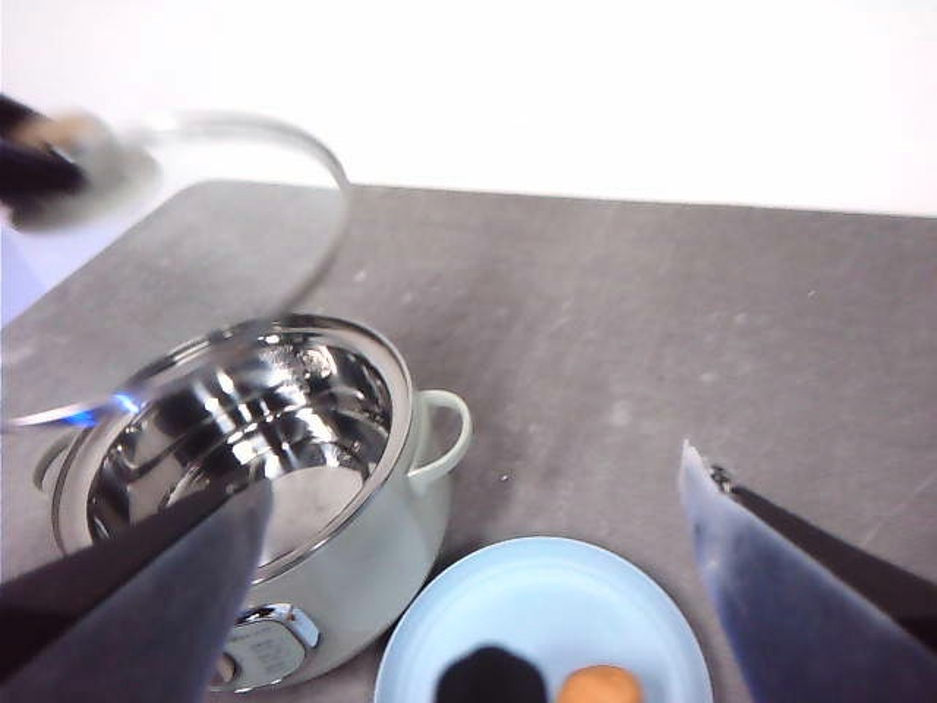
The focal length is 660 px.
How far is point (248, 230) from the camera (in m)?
0.90
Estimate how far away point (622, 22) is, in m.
0.67
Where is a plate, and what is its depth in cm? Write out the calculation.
Pixel: (564, 604)
Edges: (401, 620), (685, 620)
Size in the image = 685 - 401 = 284 px
Real size ≈ 18.1 cm
Distance from the camera = focal length · real size / size in the image = 660 · 18.1 / 284 = 42.1 cm
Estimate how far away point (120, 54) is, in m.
0.95
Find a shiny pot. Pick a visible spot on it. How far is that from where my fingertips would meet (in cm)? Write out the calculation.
Where the fingertips would meet: at (479, 476), depth ≈ 13.4 cm
Shiny pot: at (314, 409), depth ≈ 53.2 cm
Ahead = object depth - fingertip depth = 53.2 - 13.4 = 39.8 cm
Right of the fingertips ≈ -13.4 cm
Down from the fingertips ≈ 2.2 cm
Straight-line distance = √(ahead² + right² + down²) = √(39.8² + (-13.4)² + 2.2²) = 42.1 cm
